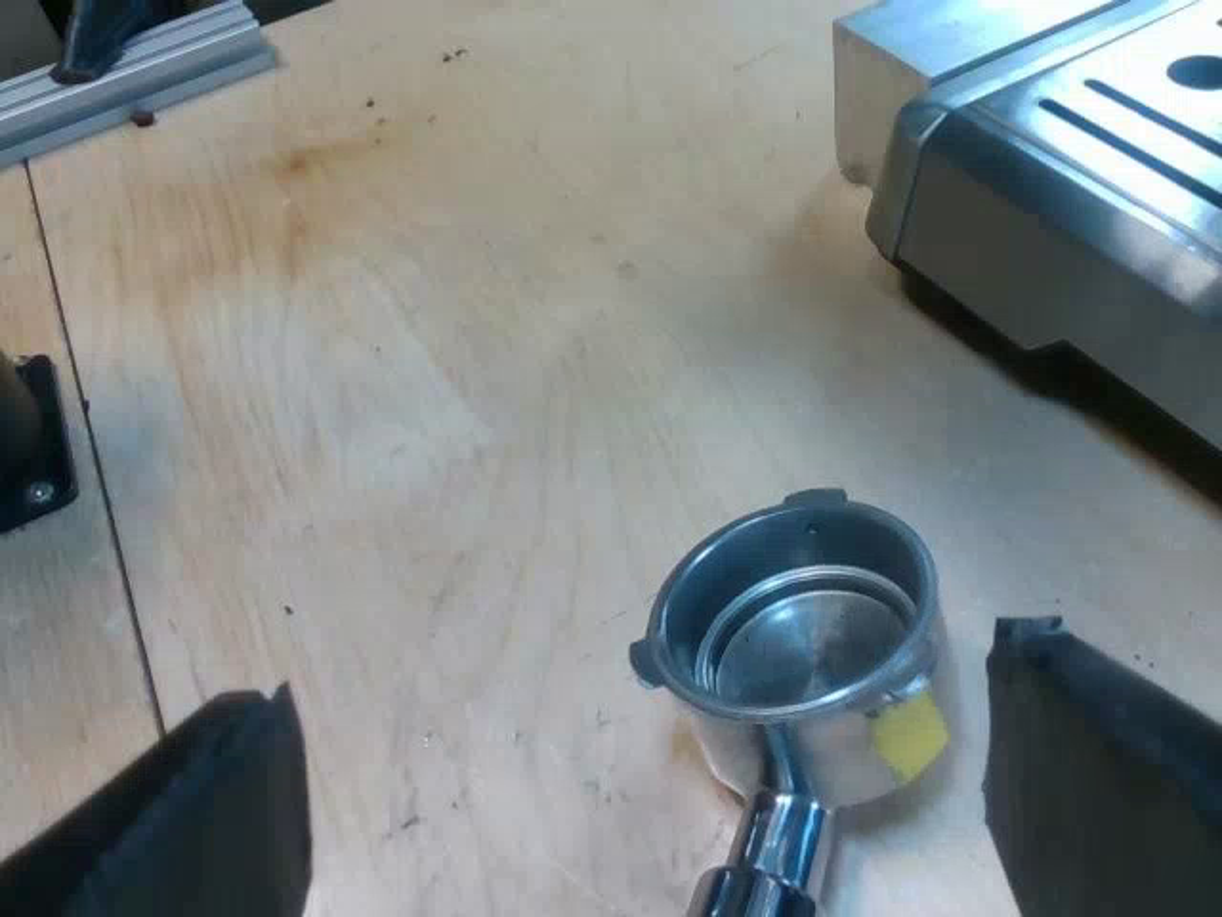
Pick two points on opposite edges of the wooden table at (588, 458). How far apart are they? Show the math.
Real size ≈ 31.0 cm
Edges: (77, 458), (1152, 458)
Apparent size = 1152 - 77 = 1075 px
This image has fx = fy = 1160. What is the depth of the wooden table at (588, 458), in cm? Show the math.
Depth = focal length · real size / apparent size = 1160 · 31.0 / 1075 = 33.5 cm
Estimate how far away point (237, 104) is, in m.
0.517
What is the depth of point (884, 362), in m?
0.338
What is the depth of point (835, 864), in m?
0.237
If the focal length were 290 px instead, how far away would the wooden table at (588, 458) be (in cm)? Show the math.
Depth = focal length · real size / apparent size = 290 · 31.0 / 1075 = 8.4 cm
